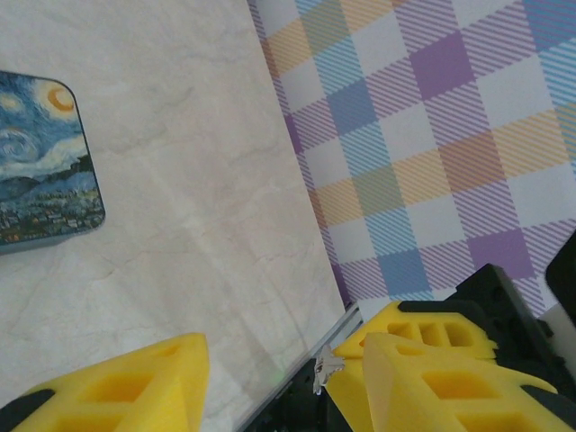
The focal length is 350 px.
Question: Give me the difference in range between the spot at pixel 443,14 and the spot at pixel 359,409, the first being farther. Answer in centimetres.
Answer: About 47.3 centimetres further away.

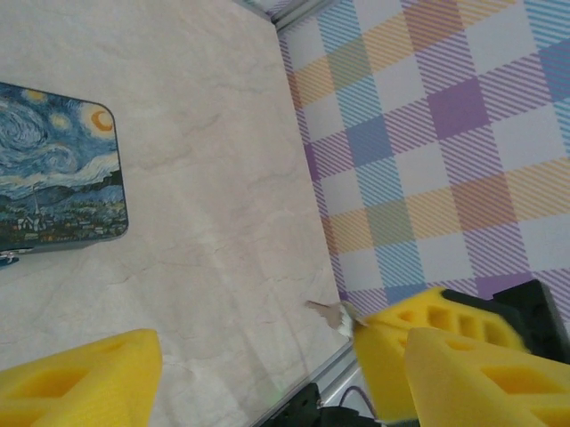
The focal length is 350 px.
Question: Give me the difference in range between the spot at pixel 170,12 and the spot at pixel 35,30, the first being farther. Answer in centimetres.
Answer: About 16.2 centimetres further away.

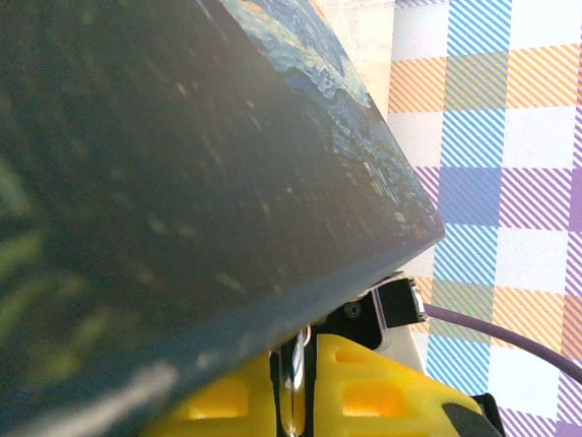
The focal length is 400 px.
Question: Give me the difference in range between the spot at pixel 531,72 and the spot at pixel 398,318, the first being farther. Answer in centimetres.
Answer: About 38.2 centimetres further away.

